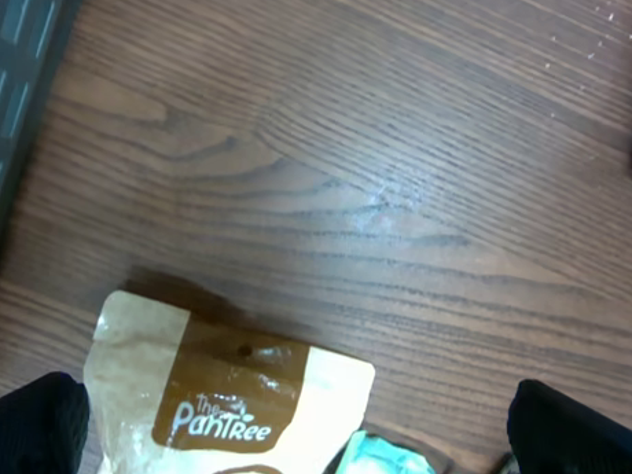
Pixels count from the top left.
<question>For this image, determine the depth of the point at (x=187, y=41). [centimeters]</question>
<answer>24</answer>
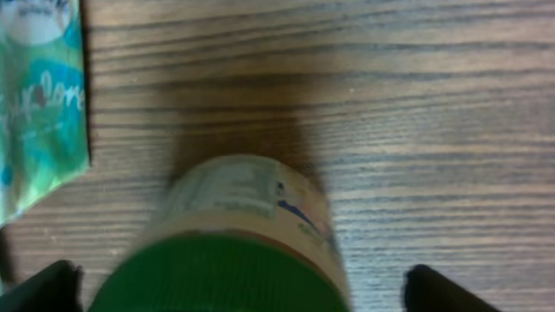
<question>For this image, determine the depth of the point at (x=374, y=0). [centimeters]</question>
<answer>13</answer>
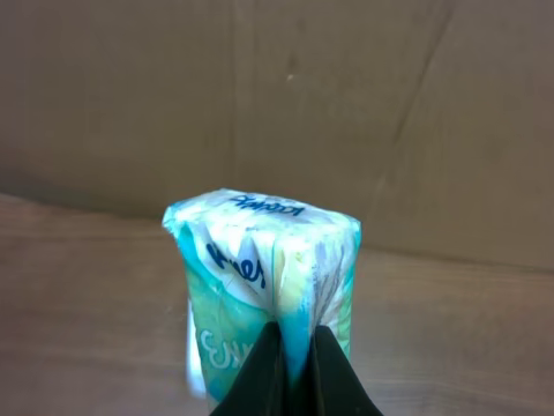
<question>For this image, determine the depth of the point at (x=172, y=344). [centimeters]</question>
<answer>37</answer>
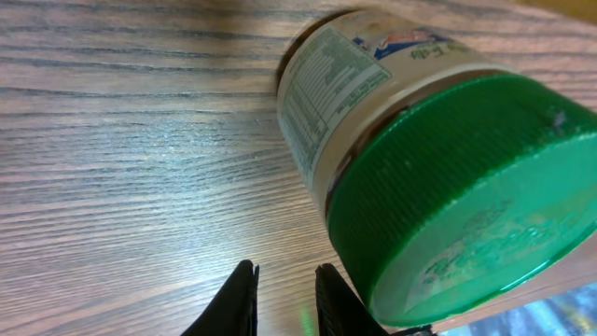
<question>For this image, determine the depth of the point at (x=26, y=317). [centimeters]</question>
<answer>16</answer>
